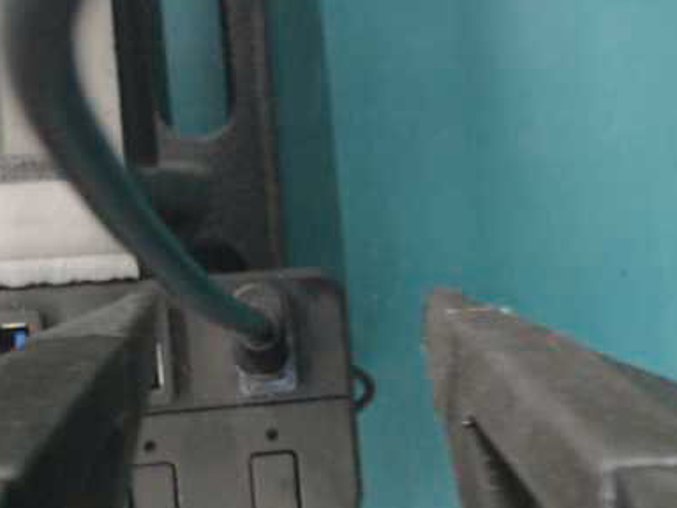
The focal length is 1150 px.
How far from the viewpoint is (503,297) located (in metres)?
0.26

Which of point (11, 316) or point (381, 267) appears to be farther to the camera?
point (381, 267)

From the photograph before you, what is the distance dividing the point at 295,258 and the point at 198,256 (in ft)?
0.08

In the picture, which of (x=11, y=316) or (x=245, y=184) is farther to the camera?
(x=245, y=184)

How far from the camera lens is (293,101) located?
0.840ft

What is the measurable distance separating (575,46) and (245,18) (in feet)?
0.25

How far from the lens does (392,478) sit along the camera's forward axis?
25.2 cm

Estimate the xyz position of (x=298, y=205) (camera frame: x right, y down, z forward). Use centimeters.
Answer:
(-0.9, -1.1, 25.4)

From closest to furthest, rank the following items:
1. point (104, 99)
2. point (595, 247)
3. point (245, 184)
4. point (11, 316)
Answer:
1. point (11, 316)
2. point (104, 99)
3. point (245, 184)
4. point (595, 247)

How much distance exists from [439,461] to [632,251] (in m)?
0.07

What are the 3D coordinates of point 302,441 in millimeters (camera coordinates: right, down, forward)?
(-6, 32, 194)

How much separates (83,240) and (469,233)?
0.10 metres

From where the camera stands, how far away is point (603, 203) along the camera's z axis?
0.27 m

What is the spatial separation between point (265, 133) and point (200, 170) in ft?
0.05

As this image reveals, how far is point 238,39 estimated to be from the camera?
0.808ft

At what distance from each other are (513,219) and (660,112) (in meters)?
0.04

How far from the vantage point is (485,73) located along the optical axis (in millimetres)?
264

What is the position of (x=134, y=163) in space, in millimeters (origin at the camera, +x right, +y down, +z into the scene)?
(-40, -18, 226)

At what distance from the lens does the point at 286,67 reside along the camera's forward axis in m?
0.26

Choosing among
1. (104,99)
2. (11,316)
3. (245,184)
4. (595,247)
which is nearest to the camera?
(11,316)

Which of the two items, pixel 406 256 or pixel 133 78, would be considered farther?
pixel 406 256

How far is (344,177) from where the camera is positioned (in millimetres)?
257

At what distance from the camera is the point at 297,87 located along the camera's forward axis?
0.26 metres
